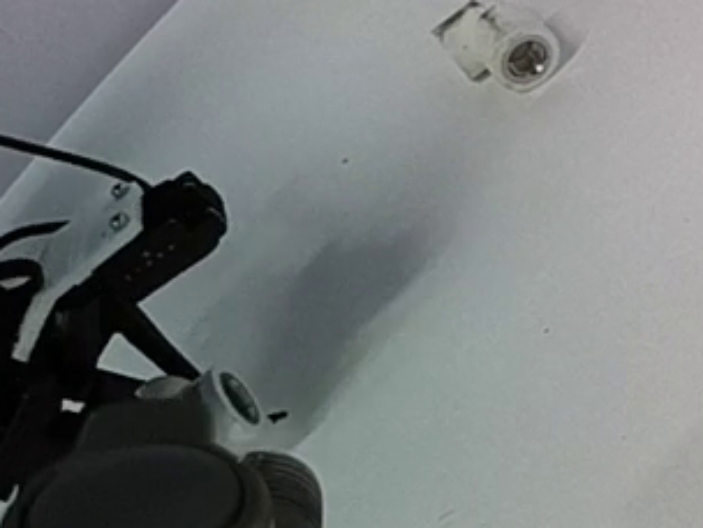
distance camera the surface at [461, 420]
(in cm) The surface at [461, 420] sits about 32.8cm away.
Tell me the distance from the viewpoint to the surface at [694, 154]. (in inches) 13.1in or so.
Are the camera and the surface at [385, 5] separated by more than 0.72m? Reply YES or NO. NO.
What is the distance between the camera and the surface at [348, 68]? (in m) 0.498m.
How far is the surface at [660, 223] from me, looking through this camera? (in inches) About 12.8in.
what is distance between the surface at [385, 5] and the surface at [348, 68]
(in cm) ~5.6cm
